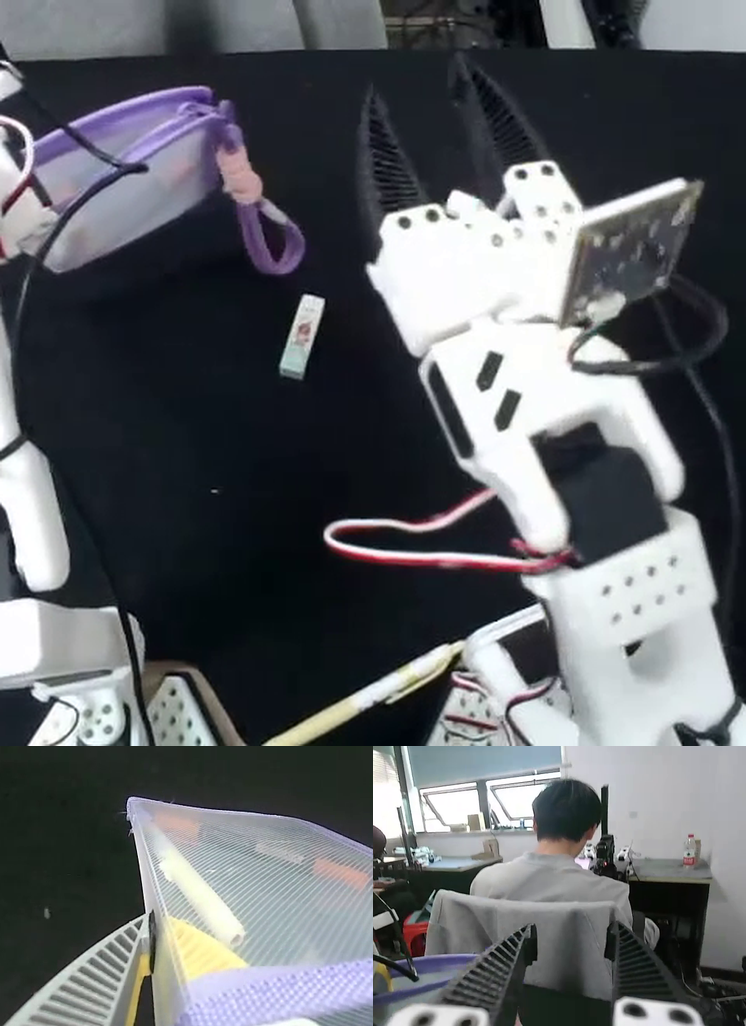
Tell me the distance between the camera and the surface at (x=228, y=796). 31.4 cm
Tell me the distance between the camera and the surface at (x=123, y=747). 29.7 cm
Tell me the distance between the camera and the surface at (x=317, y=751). 32.8 cm
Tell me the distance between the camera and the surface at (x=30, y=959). 28.6 cm
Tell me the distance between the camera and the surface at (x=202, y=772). 30.9 cm
